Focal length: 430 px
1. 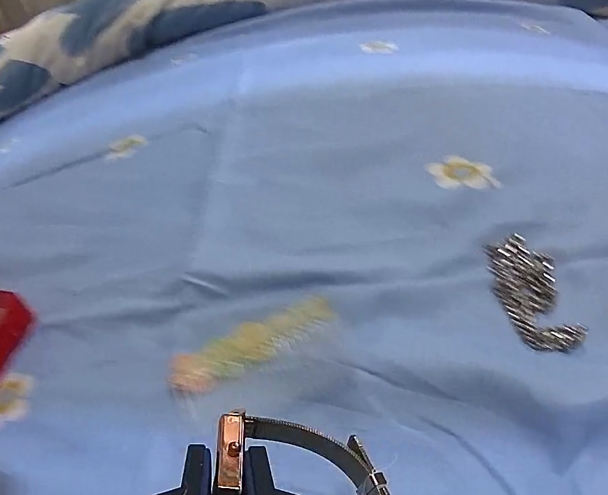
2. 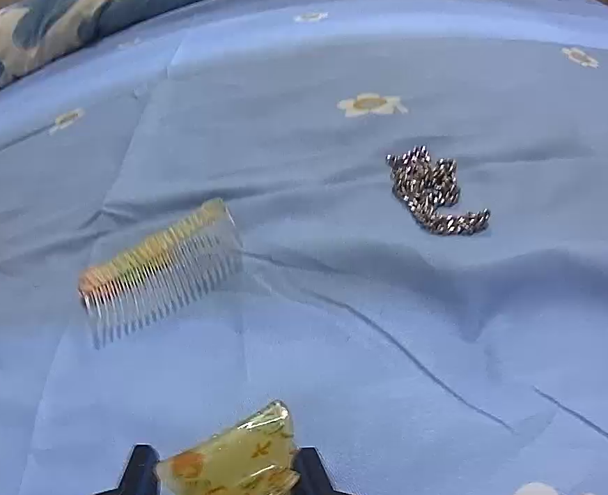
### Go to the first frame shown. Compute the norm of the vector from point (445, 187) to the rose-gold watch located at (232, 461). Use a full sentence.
The real-world distance between point (445, 187) and the rose-gold watch located at (232, 461) is approximately 9.1 inches.

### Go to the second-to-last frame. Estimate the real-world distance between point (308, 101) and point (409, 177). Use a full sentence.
As the crow flies, point (308, 101) to point (409, 177) is 6.6 inches.

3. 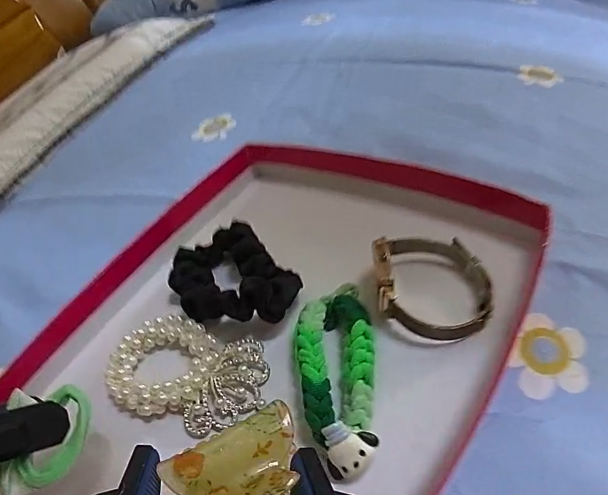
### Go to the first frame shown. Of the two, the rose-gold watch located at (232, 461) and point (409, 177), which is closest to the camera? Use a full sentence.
Between the rose-gold watch located at (232, 461) and point (409, 177), the one more in the foreground is the rose-gold watch located at (232, 461).

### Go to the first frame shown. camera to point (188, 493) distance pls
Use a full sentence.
From the lens, point (188, 493) is about 3.2 inches away.

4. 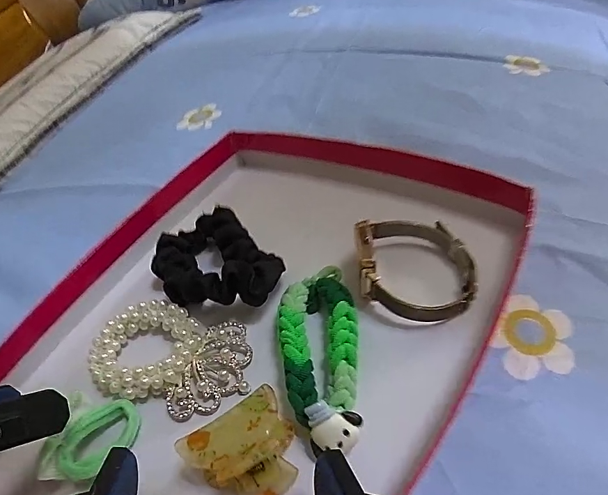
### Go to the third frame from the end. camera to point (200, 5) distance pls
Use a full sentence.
Point (200, 5) appears at a camera distance of 27.5 inches.

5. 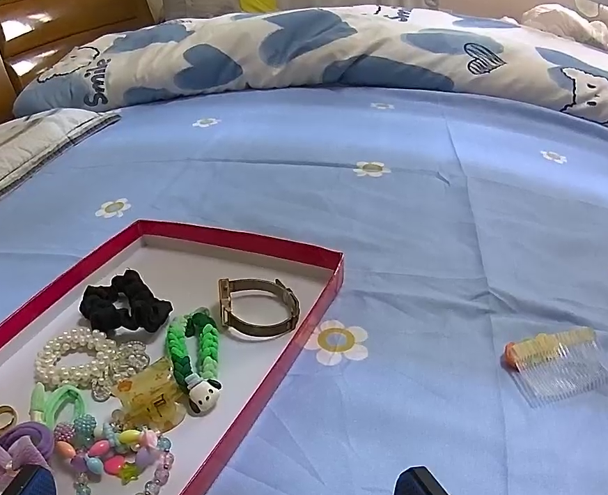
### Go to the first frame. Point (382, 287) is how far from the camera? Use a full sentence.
The z-distance from the camera to point (382, 287) is 8.8 inches.

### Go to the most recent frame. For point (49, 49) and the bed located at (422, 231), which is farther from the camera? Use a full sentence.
Between point (49, 49) and the bed located at (422, 231), the more distant from the lens is point (49, 49).

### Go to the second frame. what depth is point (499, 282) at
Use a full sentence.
Seen from the camera, point (499, 282) lies at a depth of 6.3 inches.

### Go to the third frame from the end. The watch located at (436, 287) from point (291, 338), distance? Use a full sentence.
The direct distance between the watch located at (436, 287) and point (291, 338) works out to 3.0 inches.

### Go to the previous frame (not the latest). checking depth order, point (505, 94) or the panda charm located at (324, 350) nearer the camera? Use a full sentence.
Of point (505, 94) and the panda charm located at (324, 350), the one in front from the camera's view is the panda charm located at (324, 350).

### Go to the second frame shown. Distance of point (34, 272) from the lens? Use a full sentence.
The camera is separated from point (34, 272) by 8.9 inches.

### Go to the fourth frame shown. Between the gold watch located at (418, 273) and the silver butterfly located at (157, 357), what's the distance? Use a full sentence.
The straight-line distance between the gold watch located at (418, 273) and the silver butterfly located at (157, 357) is 5.4 inches.

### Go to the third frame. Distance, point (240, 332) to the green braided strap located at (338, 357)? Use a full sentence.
The real-world distance between point (240, 332) and the green braided strap located at (338, 357) is approximately 2.1 inches.

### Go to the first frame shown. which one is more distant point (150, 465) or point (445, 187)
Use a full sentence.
Between point (150, 465) and point (445, 187), the more distant from the lens is point (445, 187).

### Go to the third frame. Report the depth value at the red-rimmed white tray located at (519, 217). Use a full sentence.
Seen from the camera, the red-rimmed white tray located at (519, 217) lies at a depth of 8.4 inches.

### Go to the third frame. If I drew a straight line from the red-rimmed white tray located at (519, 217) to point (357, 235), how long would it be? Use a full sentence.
In the real scene, the red-rimmed white tray located at (519, 217) and point (357, 235) are separated by 3.7 inches, point to point.

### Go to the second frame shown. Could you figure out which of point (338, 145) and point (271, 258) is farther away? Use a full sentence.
Checking point (338, 145) against point (271, 258), the farther from the camera turns out to be point (338, 145).

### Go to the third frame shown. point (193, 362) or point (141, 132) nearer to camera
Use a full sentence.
Comparing point (193, 362) with point (141, 132), the nearer to the camera is point (193, 362).

